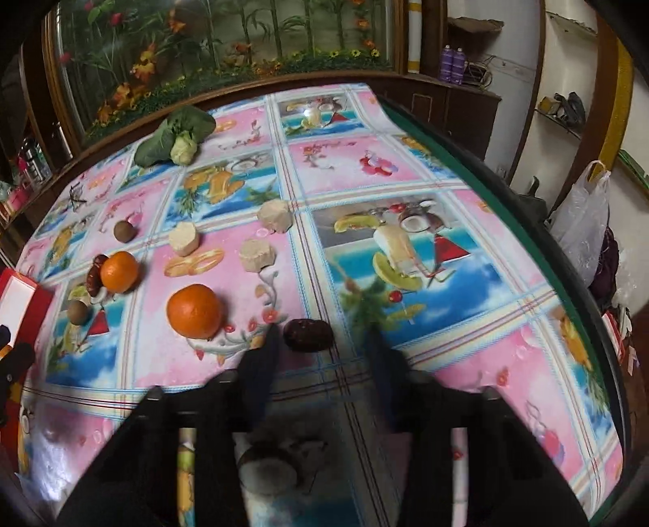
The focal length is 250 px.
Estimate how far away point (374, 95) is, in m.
0.355
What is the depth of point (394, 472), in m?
0.083
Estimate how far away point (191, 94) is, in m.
0.817
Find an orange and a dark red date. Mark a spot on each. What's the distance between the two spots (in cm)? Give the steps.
Orange: at (195, 311), depth ~ 11.6 cm
Dark red date: at (308, 335), depth ~ 11.9 cm
Gap in the image plane ~ 6.0 cm
Depth gap = 11.9 - 11.6 = 0.3 cm
Distance = sqrt(gap in the image plane**2 + depth gap**2) = sqrt(6.0**2 + 0.3**2) = 6.0 cm
